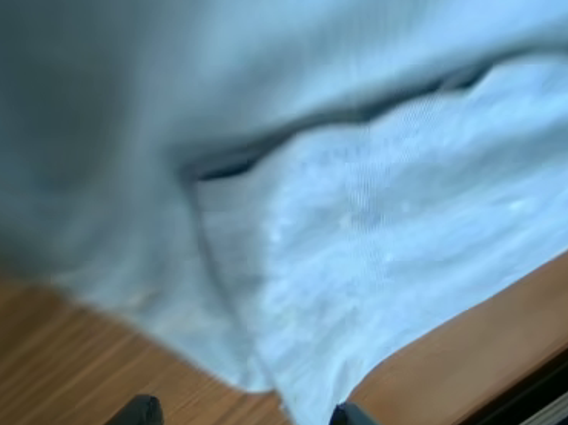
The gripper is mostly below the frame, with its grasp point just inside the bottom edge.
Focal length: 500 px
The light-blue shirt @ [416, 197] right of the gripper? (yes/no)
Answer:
yes
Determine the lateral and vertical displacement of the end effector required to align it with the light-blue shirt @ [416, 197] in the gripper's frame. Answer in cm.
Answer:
right 4.8; up 2.2
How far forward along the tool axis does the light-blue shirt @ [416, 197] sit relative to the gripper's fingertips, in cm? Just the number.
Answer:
6.3
